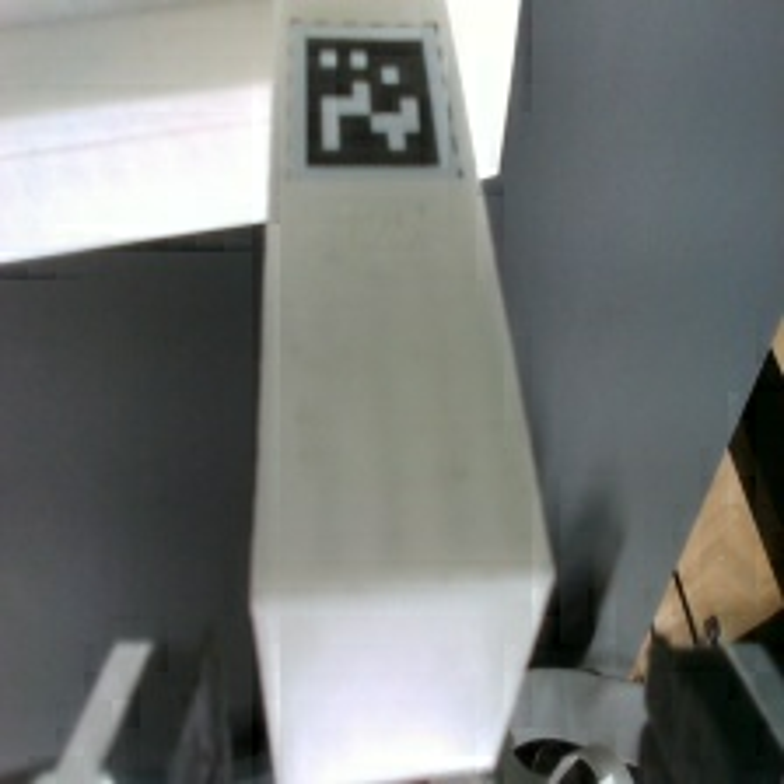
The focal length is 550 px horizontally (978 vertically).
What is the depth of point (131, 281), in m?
0.21
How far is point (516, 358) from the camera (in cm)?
26.5
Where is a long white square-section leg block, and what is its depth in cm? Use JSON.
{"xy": [404, 568], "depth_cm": 5.8}
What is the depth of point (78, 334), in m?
0.22
